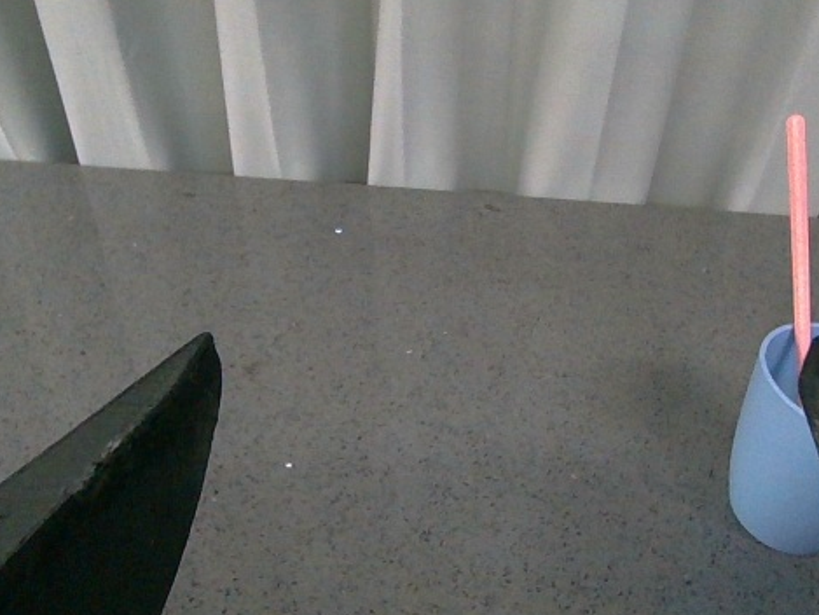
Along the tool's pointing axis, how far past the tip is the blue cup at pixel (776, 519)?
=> Looks like 14.8 centimetres.
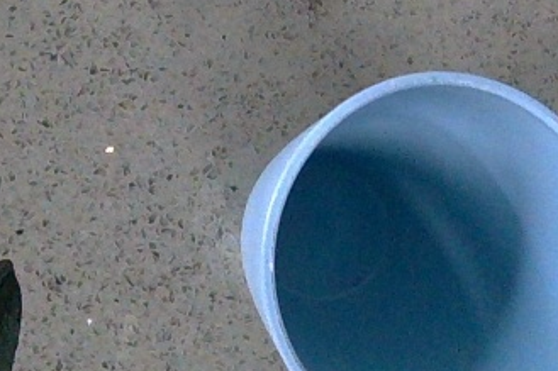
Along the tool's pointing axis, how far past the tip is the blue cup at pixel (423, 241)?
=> Looks like 10.0 centimetres.
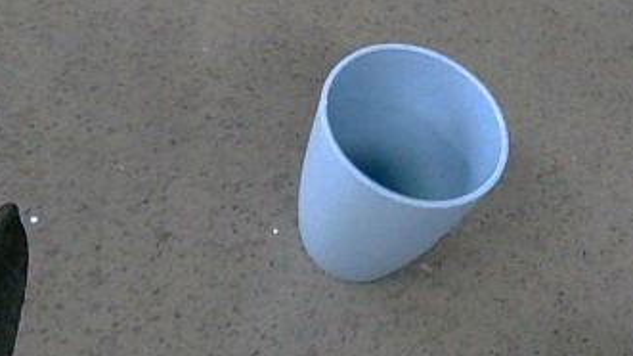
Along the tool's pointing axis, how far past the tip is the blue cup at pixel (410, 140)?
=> Looks like 21.4 centimetres.
